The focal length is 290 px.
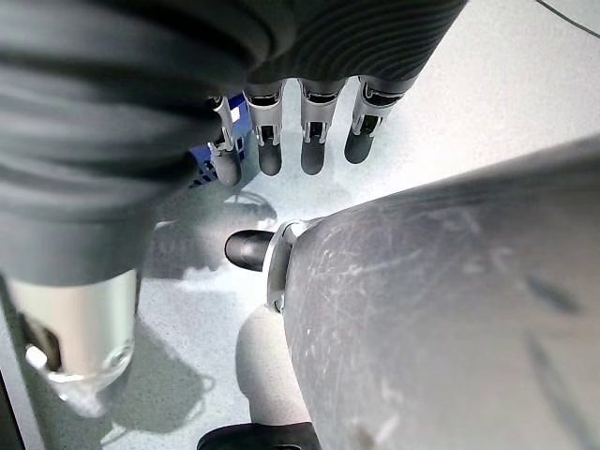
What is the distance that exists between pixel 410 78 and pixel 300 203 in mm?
425

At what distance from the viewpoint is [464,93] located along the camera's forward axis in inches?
20.85

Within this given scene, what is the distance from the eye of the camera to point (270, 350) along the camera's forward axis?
1.668 feet

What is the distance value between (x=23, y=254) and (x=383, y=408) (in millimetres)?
78

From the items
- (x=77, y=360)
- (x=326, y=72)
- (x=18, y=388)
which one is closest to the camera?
(x=77, y=360)

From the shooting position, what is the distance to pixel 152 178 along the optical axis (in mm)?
48

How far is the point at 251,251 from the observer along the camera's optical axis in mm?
474

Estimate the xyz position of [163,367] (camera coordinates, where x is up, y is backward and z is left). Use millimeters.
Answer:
(-215, -500, 203)

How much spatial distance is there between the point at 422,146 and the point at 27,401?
787 millimetres

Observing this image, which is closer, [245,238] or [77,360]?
[77,360]

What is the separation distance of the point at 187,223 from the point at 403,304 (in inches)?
18.85

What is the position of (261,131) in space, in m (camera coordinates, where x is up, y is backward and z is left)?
(0.058, -0.161, 0.013)

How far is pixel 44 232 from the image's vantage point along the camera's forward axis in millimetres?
43

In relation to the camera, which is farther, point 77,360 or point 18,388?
point 18,388

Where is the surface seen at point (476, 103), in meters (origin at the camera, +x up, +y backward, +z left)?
(0.238, -0.530, -0.336)

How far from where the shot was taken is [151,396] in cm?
49.9

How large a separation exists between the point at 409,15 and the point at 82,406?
10.9cm

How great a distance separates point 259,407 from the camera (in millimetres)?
505

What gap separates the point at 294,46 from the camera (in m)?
0.067

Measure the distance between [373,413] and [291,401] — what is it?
492mm

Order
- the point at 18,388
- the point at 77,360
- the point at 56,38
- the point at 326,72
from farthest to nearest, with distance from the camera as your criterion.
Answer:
the point at 18,388 > the point at 326,72 > the point at 77,360 > the point at 56,38

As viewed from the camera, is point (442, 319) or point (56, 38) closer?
point (56, 38)

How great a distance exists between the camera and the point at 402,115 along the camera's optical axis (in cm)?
52.7
